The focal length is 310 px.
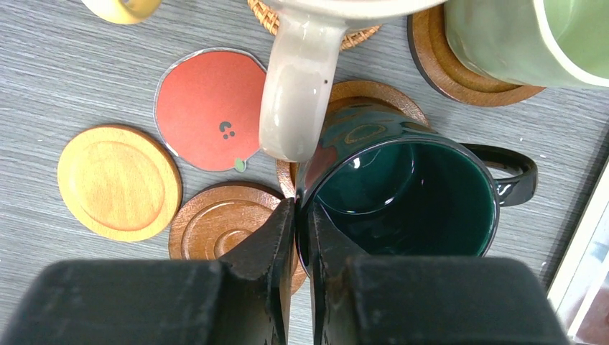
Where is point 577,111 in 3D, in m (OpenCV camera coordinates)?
(0.187, -0.043, 0.212)

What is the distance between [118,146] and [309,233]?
0.178m

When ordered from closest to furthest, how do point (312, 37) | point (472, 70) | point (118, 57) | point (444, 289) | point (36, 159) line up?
point (444, 289) < point (312, 37) < point (472, 70) < point (118, 57) < point (36, 159)

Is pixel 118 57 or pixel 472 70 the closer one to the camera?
pixel 472 70

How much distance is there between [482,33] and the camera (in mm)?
143

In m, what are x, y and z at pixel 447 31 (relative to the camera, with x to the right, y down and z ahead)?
(0.083, -0.084, 0.182)

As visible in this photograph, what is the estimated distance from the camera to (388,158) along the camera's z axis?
19.0cm

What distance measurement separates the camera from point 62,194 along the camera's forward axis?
0.228m

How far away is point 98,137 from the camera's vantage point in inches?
8.48

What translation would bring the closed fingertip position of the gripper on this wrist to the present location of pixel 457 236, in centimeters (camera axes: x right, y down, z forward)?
(7.6, 1.3, 0.0)

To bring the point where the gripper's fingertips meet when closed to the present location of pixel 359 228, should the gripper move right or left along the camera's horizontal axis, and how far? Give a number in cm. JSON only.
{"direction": "right", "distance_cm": 3.5}

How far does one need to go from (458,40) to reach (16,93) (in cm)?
28.9

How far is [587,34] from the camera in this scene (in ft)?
0.553

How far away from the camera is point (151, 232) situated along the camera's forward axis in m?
0.237

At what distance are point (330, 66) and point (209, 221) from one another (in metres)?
0.180

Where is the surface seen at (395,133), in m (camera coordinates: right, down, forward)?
(0.036, -0.016, 0.124)

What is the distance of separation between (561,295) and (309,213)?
0.835 ft

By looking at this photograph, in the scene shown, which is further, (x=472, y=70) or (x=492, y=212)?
(x=472, y=70)

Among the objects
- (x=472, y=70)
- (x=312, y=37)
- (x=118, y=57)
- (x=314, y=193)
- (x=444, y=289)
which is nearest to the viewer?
(x=444, y=289)

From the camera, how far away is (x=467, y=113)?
21.3cm

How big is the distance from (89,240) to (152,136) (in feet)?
0.350

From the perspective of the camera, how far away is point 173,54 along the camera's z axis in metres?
0.205

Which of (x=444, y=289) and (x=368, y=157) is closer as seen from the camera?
(x=444, y=289)

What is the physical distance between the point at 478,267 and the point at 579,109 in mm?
251

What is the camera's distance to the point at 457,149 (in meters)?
0.121

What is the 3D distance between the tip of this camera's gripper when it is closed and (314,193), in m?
0.030

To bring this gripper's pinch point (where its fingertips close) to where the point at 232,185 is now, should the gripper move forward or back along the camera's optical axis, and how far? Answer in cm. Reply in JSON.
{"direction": "forward", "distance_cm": 7.1}
